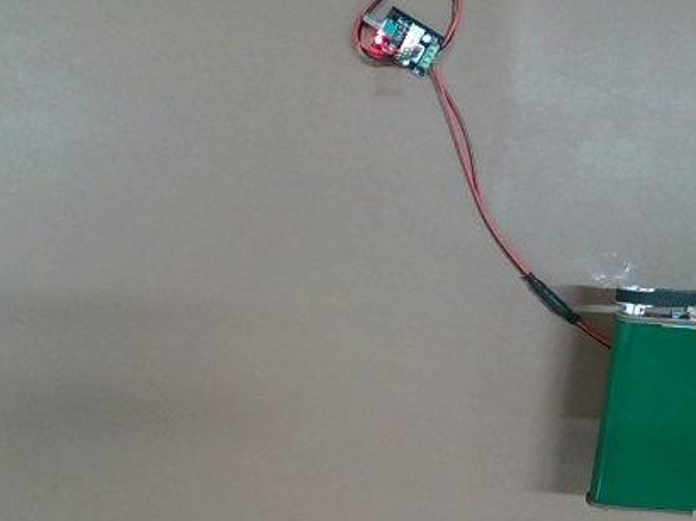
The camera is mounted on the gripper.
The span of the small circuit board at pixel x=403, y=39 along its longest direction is 0.057 metres.
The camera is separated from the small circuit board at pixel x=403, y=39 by 0.521 metres.
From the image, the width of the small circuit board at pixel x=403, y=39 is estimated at 0.034 metres.
